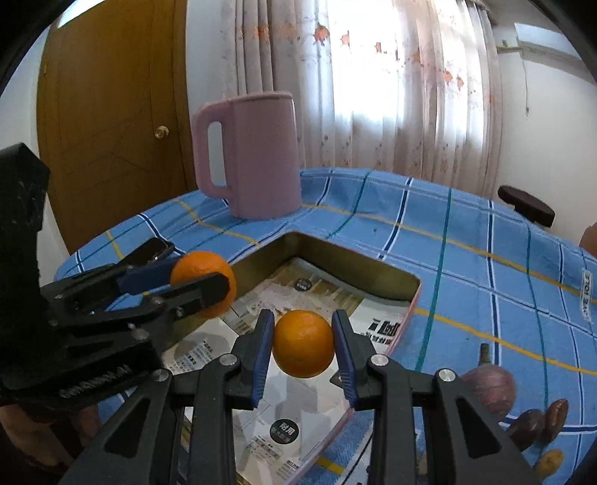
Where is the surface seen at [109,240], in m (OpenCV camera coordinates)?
(-0.342, -0.030, 0.303)

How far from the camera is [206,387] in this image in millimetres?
62

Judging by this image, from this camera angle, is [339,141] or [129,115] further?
[339,141]

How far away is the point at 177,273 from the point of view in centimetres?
13.6

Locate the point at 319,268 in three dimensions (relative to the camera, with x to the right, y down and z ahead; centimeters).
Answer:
(2.0, 1.3, 25.1)

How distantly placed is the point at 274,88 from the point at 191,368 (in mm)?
1019

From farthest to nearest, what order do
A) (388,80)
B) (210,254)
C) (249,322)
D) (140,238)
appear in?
(388,80)
(140,238)
(249,322)
(210,254)

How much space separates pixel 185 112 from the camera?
0.763 meters

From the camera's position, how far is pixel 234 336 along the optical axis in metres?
0.186

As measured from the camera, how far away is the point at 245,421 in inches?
4.88

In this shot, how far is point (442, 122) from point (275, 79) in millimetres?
1124

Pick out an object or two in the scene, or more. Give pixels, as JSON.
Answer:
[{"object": "purple mangosteen", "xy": [490, 384]}, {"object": "small yellow fruit", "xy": [546, 461]}]

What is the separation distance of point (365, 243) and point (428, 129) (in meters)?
1.310

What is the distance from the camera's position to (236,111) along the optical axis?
29.0cm

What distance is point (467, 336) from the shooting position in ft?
0.535

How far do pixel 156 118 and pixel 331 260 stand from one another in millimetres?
1003

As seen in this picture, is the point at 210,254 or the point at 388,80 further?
the point at 388,80

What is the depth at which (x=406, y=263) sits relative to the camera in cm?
26.4
